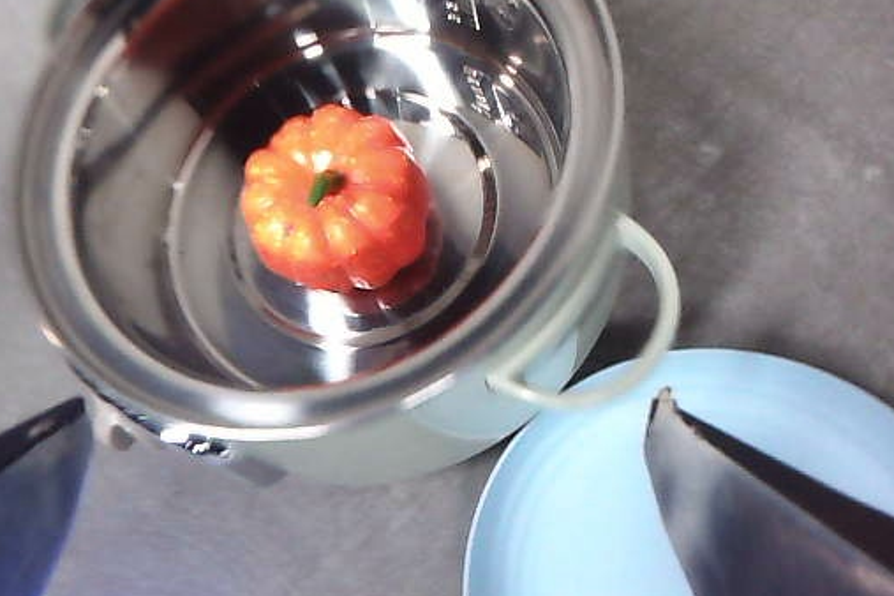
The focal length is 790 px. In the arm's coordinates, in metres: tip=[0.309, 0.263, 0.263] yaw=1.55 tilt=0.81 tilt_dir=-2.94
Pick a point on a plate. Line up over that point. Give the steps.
Plate: pixel (623, 552)
Spot straight below the gripper: (481, 539)
Gap right in the picture: about 0.057 m
Gap up in the picture: about -0.005 m
Picture right, in the arm's axes = (cos(yaw), sin(yaw)) = (cos(1.55), sin(1.55)) = (0.021, 1.000)
Picture up, in the arm's axes = (-sin(yaw), cos(yaw)) = (-1.000, 0.021)
Move = gap right * picture right + gap up * picture up = 0.057 * (0.021, 1.000) + (-0.005) * (-1.000, 0.021) = (0.006, 0.057) m
Target = tip + move = (0.309, 0.263) + (0.006, 0.057) = (0.315, 0.320) m
Length of the move = sqrt(0.006^2 + 0.057^2) = 0.057 m
Already lined up (within 0.02 m)? 0.057 >= 0.02, so no
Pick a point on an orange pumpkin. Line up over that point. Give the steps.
Orange pumpkin: pixel (335, 194)
Spot straight below the gripper: (481, 539)
Gap right in the picture: about -0.044 m
Gap up in the picture: about 0.119 m
Picture right, in the arm's axes = (cos(yaw), sin(yaw)) = (cos(1.55), sin(1.55)) = (0.021, 1.000)
Picture up, in the arm's axes = (-sin(yaw), cos(yaw)) = (-1.000, 0.021)
Move = gap right * picture right + gap up * picture up = -0.044 * (0.021, 1.000) + 0.119 * (-1.000, 0.021) = (-0.120, -0.042) m
Target = tip + move = (0.309, 0.263) + (-0.120, -0.042) = (0.189, 0.221) m
Length of the move = sqrt((-0.120)^2 + (-0.042)^2) = 0.127 m
Already lined up (within 0.02 m)? 0.127 >= 0.02, so no
